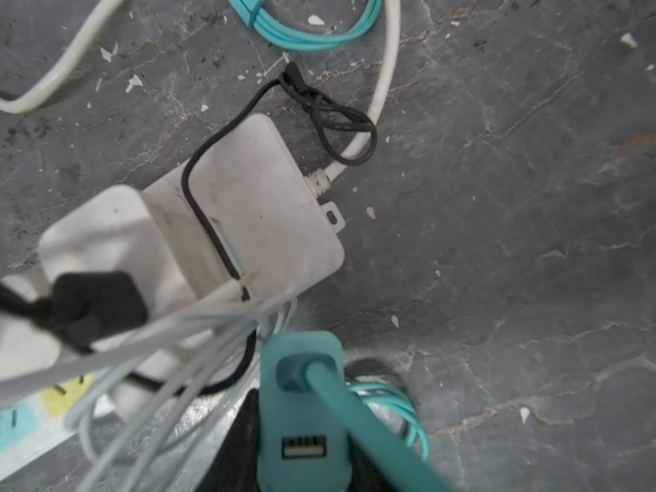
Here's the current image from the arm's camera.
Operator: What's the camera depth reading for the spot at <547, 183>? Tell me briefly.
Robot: Measured from the camera, the spot at <547, 183> is 152 millimeters away.
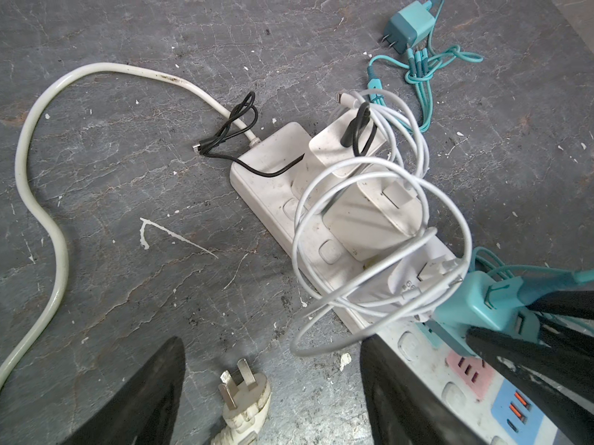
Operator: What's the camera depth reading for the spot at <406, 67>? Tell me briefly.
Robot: Measured from the camera, the spot at <406, 67> is 326 millimeters away.
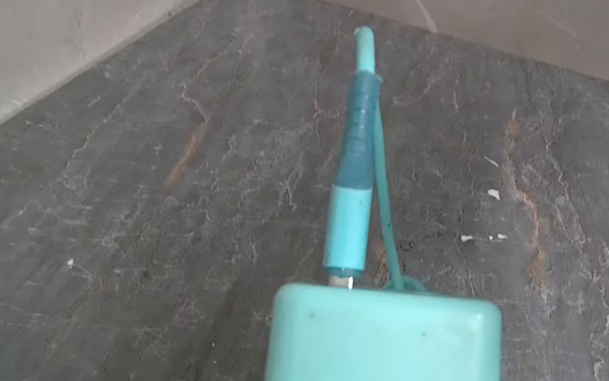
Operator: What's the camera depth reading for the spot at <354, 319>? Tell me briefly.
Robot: Measured from the camera, the spot at <354, 319> is 77 millimeters away.
